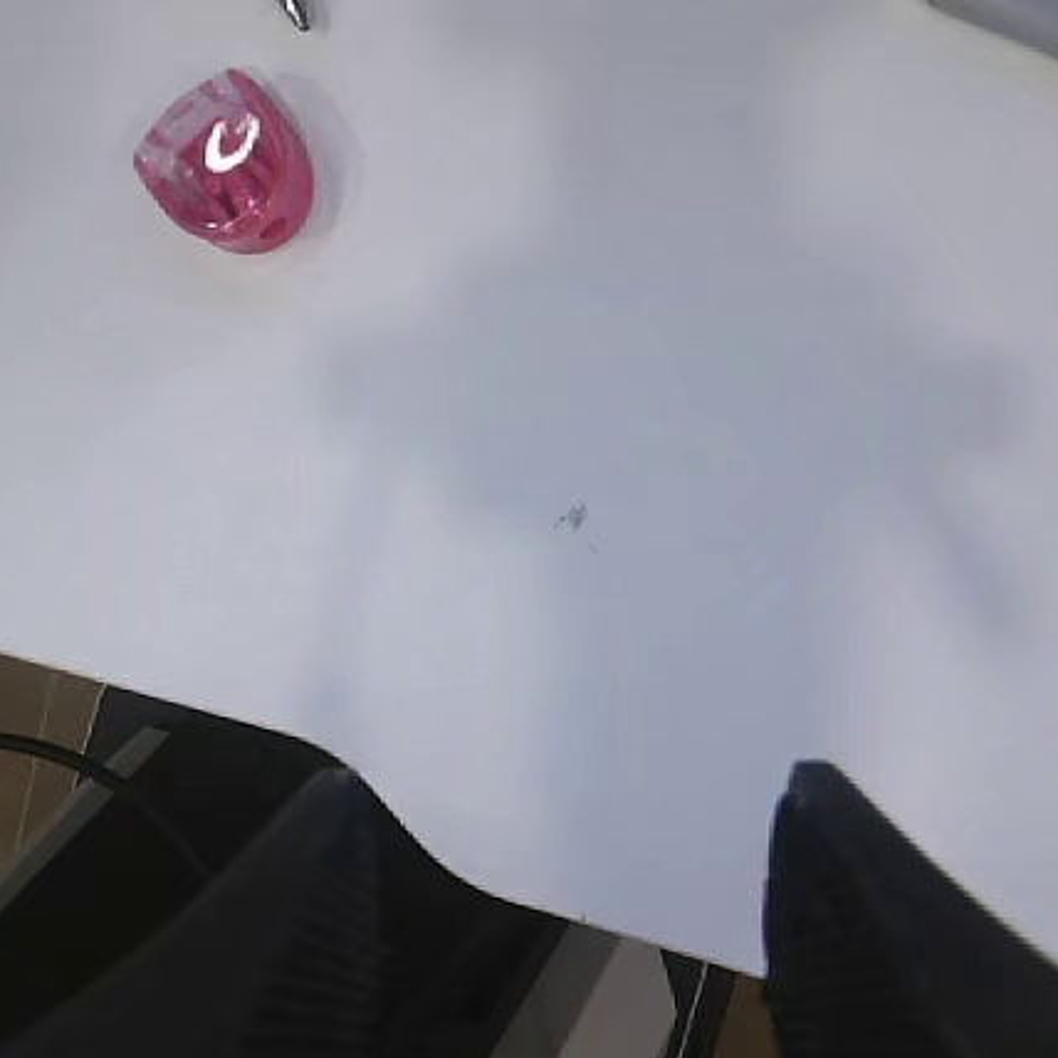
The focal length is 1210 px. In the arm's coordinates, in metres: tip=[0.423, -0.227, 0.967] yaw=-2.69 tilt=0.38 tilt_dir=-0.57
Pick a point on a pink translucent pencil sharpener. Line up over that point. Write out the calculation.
Pink translucent pencil sharpener: pixel (226, 161)
Spot straight below the gripper: (697, 576)
Gap right in the picture ≈ -0.114 m
Gap up in the picture ≈ 0.100 m
Picture right, in the arm's axes = (cos(yaw), sin(yaw)) = (cos(-2.69), sin(-2.69)) = (-0.900, -0.436)
Picture up, in the arm's axes = (-sin(yaw), cos(yaw)) = (0.436, -0.900)
Move = gap right * picture right + gap up * picture up = -0.114 * (-0.900, -0.436) + 0.100 * (0.436, -0.900) = (0.146, -0.040) m
Target = tip + move = (0.423, -0.227) + (0.146, -0.040) = (0.569, -0.267) m
Length of the move = sqrt(0.146^2 + (-0.040)^2) = 0.151 m
Already lined up (within 0.02 m)? 0.151 >= 0.02, so no
